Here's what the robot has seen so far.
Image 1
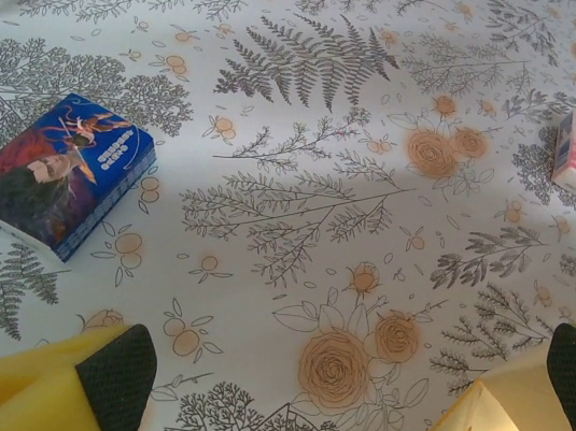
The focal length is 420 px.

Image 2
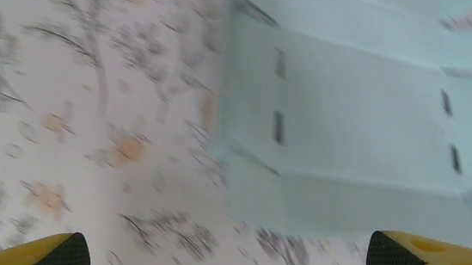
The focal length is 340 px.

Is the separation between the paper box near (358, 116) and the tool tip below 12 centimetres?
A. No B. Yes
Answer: A. No
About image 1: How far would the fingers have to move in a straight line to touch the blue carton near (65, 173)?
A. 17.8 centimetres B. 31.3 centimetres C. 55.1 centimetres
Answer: A. 17.8 centimetres
